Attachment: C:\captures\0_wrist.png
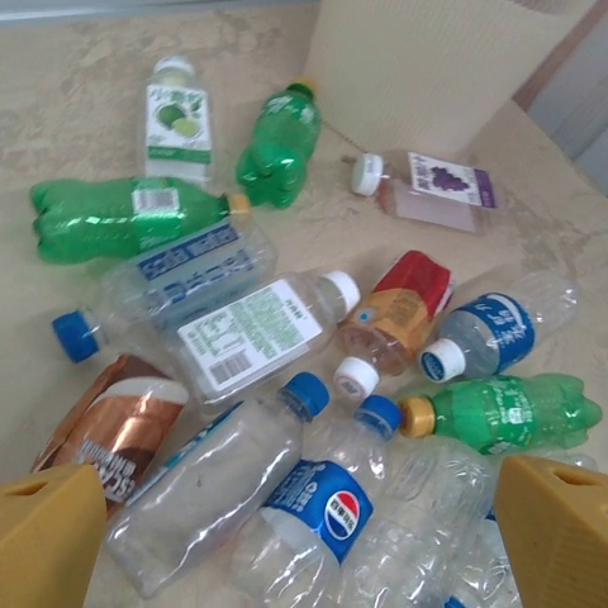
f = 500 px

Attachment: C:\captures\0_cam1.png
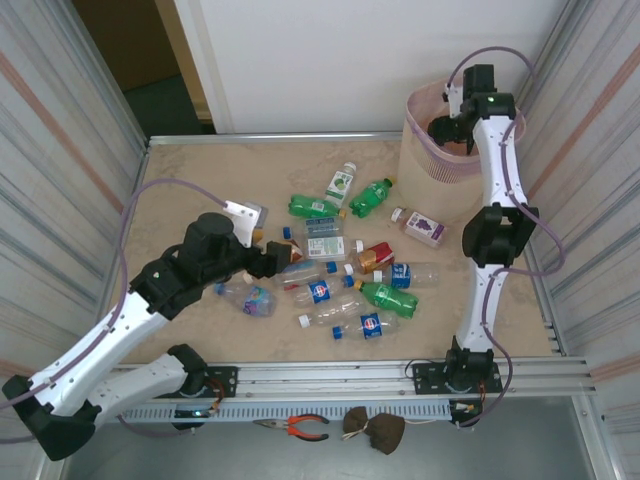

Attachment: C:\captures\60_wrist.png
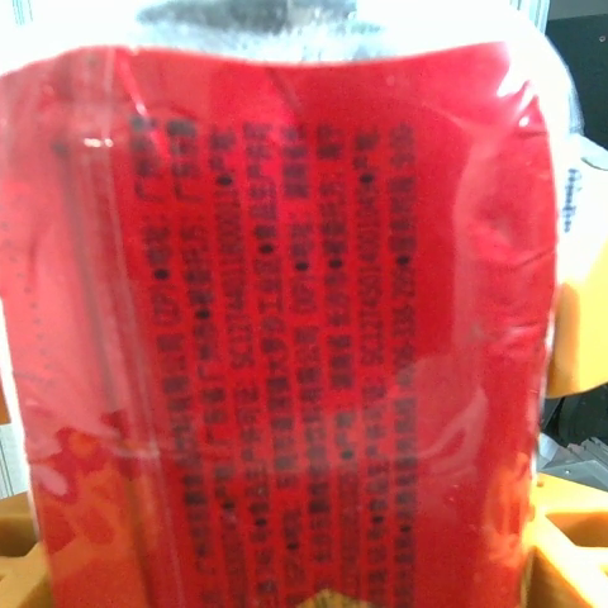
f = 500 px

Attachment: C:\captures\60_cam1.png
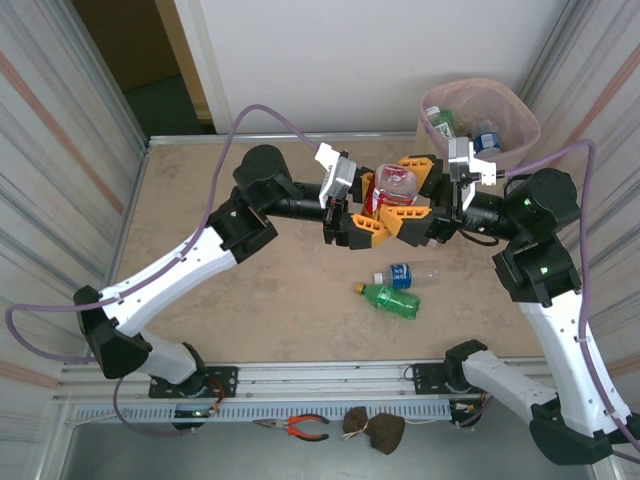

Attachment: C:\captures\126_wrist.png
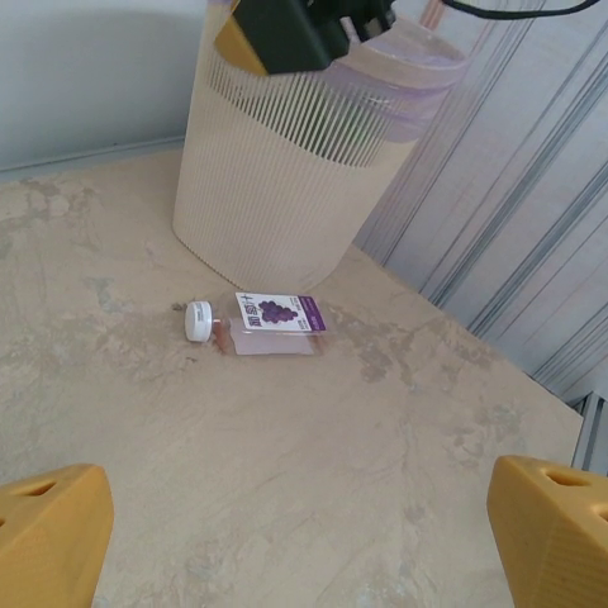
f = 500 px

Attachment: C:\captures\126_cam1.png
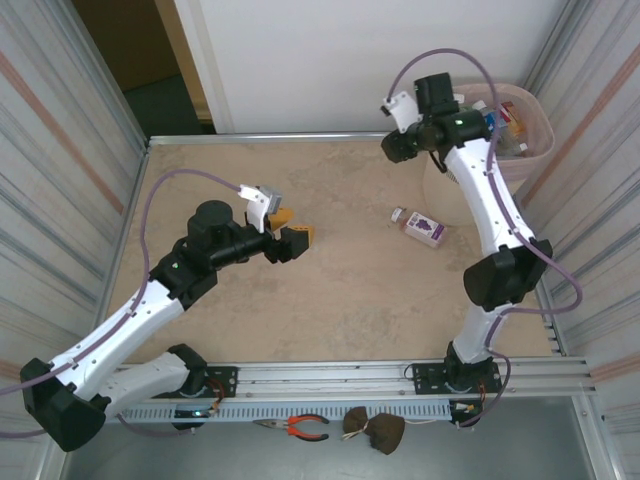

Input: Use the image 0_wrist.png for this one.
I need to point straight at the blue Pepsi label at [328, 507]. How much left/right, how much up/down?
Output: 0.8 inches to the right, 6.4 inches down
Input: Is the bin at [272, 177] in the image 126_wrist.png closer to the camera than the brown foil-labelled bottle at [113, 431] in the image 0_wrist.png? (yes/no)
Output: no
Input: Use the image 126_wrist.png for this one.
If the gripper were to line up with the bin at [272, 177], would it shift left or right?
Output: left
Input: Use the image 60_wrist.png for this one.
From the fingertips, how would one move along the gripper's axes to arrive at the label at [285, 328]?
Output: 0.0 inches to the left, 1.8 inches up, 0.9 inches back
